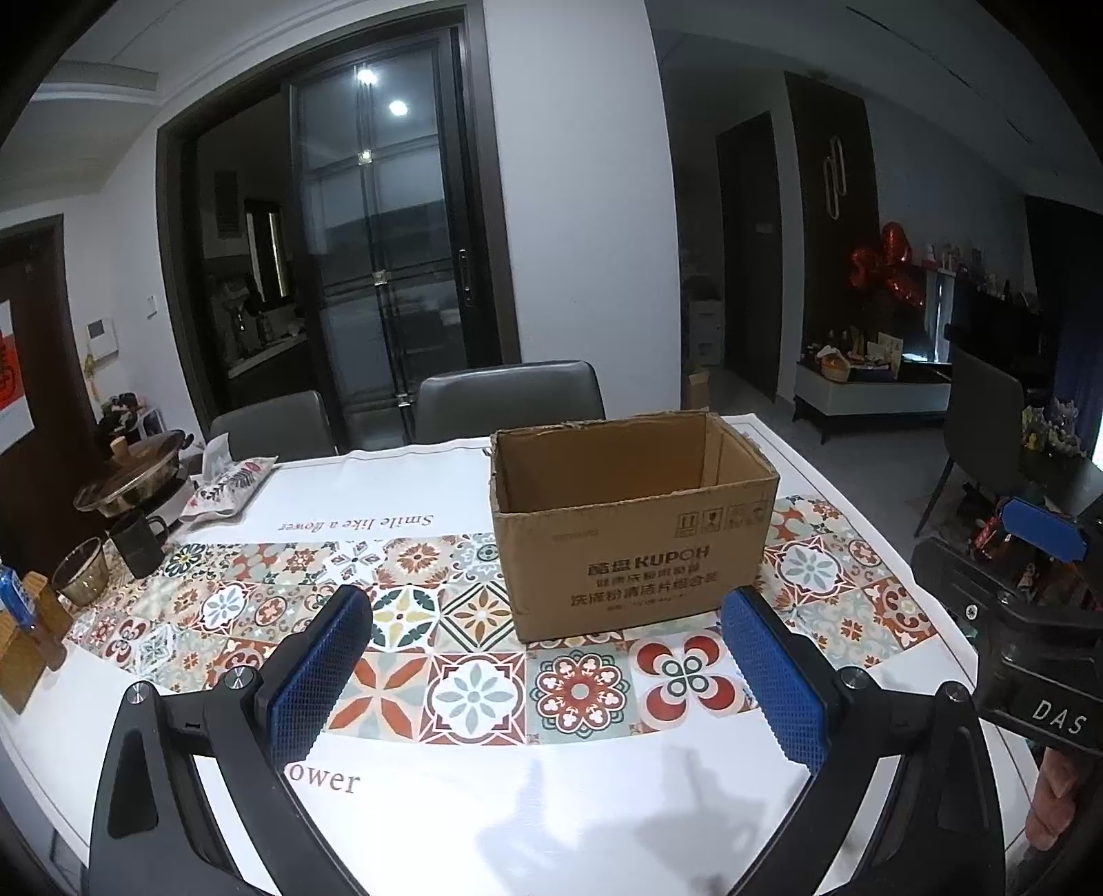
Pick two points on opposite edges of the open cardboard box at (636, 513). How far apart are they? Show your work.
True span ≈ 20.6 cm
Edge pixels: (624, 418), (651, 624)
Span in the image = √((651 - 624)² + (624 - 418)²) = 208 px
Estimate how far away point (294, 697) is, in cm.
6.7
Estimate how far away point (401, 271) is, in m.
1.407
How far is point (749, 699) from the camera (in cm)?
28.6
